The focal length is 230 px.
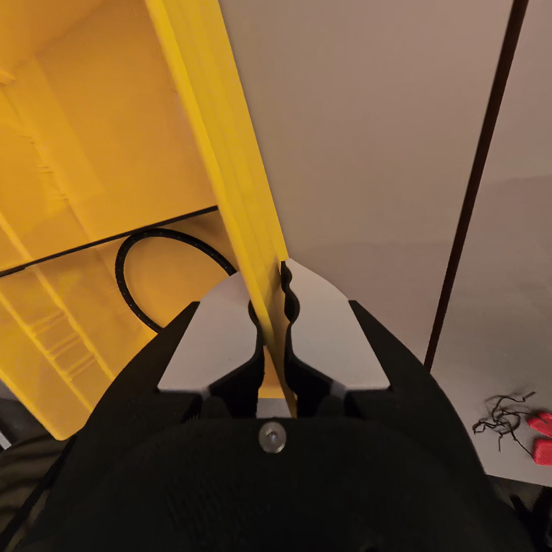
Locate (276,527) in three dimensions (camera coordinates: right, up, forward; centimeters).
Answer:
(0.0, -4.2, 3.9)

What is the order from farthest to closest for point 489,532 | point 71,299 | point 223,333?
point 71,299, point 223,333, point 489,532

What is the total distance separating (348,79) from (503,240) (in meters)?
0.162

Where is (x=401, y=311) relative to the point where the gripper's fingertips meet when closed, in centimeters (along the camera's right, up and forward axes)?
(10.2, -3.5, 4.1)

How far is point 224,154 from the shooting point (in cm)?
8.7

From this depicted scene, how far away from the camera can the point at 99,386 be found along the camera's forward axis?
0.697 feet

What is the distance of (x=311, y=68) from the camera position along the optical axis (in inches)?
5.35

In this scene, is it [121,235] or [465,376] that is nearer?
[121,235]

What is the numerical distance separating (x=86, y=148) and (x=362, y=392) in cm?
24.6

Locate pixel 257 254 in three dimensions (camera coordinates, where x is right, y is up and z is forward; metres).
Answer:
(-0.008, 0.009, 0.102)

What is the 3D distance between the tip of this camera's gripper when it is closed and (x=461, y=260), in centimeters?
15.9

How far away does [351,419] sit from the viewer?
53 millimetres

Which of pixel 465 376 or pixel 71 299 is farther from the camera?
pixel 465 376

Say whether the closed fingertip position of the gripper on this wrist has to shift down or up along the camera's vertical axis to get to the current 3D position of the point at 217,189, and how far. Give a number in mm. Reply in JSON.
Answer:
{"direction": "up", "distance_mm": 24}

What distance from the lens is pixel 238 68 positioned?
0.144 metres

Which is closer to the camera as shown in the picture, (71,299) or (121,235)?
(121,235)

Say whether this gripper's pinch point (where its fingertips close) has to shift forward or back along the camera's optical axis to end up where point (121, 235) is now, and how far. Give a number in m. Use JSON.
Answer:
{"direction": "forward", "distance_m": 0.024}

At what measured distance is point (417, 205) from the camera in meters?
0.153

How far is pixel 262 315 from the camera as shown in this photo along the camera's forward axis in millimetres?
100

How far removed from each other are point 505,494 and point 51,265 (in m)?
2.002

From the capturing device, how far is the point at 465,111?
0.128 metres

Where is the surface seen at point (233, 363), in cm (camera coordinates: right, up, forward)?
(-1.3, -2.7, 7.1)

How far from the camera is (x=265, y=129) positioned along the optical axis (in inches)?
6.07

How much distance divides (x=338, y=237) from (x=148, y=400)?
0.494ft

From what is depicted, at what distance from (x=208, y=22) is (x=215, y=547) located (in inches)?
6.35

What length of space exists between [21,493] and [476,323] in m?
0.709

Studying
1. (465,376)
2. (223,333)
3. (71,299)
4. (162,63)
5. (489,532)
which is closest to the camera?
(489,532)
